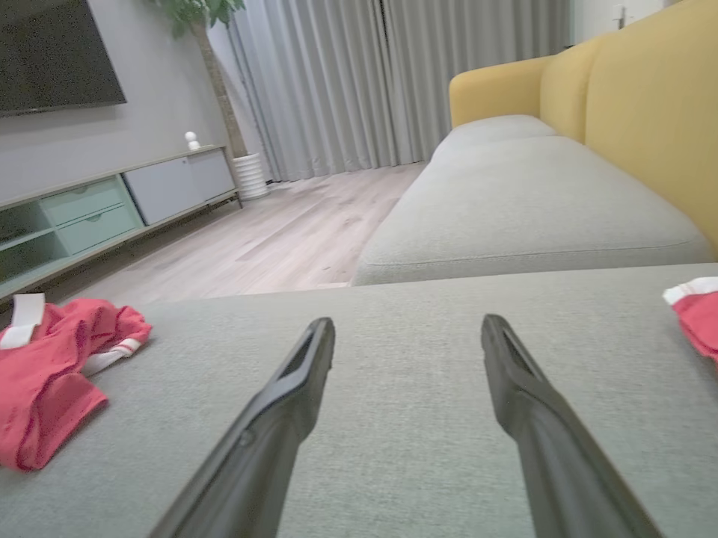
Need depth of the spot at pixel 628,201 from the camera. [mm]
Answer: 583
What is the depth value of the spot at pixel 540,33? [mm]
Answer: 2860
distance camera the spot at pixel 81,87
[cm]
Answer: 230.7
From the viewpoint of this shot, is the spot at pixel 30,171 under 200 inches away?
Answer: Yep.
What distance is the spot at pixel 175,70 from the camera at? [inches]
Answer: 119.4
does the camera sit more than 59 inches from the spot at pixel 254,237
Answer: Yep.
